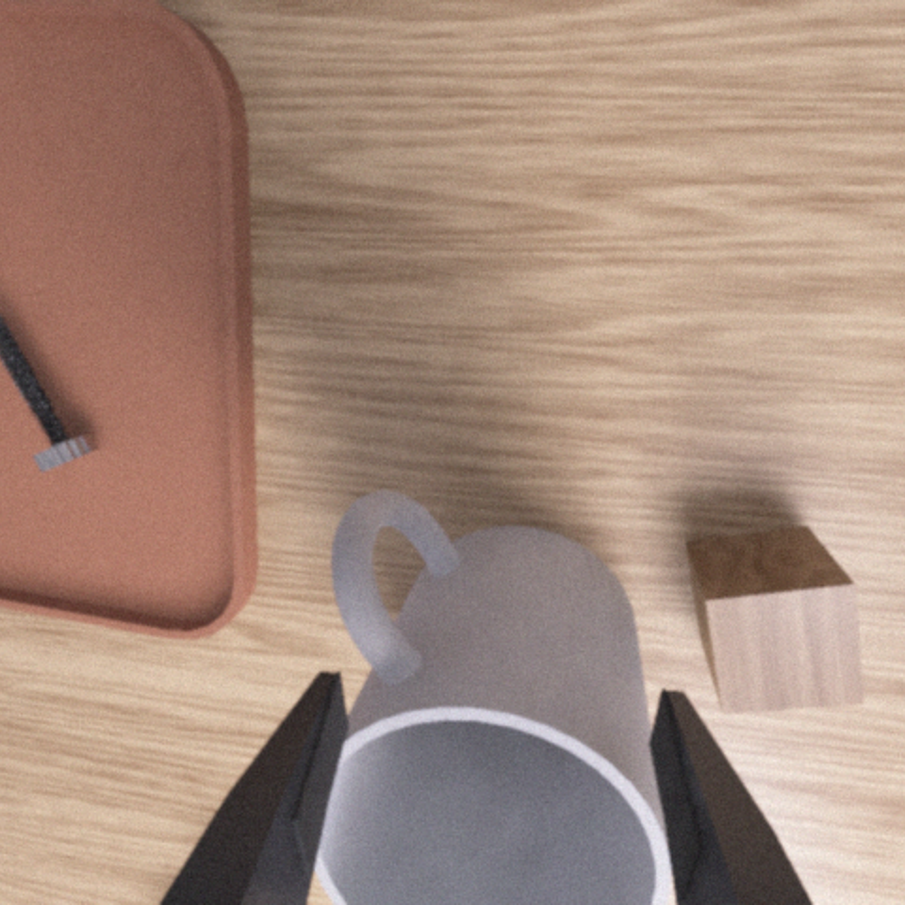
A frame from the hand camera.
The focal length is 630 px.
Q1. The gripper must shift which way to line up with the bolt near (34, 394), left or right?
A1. left

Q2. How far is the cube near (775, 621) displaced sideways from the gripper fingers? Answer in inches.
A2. right by 2.9

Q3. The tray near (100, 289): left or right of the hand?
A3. left

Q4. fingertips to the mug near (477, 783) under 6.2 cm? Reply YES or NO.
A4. NO.

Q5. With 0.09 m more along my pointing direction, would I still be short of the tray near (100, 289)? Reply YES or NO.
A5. YES.

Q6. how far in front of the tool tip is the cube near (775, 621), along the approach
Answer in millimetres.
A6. 47

